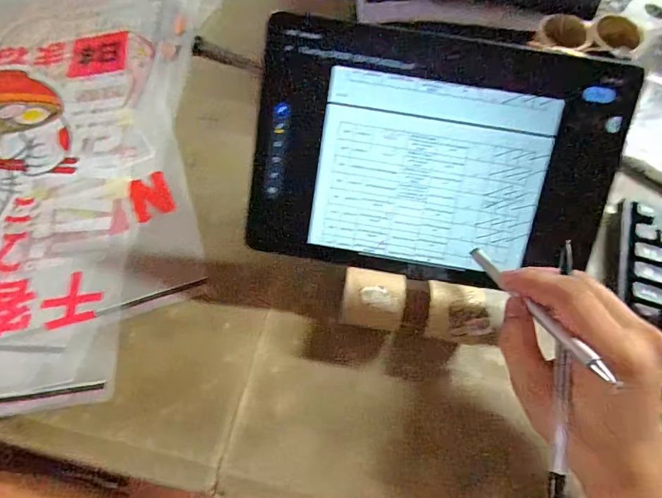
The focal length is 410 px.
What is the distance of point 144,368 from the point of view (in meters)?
0.312

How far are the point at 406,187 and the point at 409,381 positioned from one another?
14.3 centimetres

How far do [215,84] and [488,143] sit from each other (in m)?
0.302

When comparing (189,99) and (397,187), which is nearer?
(397,187)

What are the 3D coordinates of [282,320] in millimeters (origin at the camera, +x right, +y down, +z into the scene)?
(-38, 56, 326)

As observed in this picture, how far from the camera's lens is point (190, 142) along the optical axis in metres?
0.413

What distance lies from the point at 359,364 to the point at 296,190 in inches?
5.44

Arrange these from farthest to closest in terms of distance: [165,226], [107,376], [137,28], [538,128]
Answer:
[137,28]
[165,226]
[107,376]
[538,128]

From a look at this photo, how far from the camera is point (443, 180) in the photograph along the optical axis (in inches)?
11.53

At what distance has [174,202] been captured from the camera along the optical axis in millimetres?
381

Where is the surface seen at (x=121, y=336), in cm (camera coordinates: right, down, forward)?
(-16.3, 6.8, 32.3)

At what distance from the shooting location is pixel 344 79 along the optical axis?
27.9cm

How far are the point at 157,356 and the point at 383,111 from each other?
0.246m

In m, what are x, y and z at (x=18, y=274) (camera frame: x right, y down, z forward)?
(-0.263, 0.022, 0.350)

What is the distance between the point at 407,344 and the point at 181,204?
236 millimetres

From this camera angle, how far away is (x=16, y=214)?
376mm

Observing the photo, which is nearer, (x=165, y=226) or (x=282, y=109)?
(x=282, y=109)

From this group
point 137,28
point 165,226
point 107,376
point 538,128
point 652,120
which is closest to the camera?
point 538,128

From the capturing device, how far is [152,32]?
0.485m

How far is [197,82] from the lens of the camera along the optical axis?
1.468 feet

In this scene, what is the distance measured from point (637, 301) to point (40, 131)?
0.569 metres

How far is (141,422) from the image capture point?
0.295 meters

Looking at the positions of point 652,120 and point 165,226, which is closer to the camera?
point 165,226
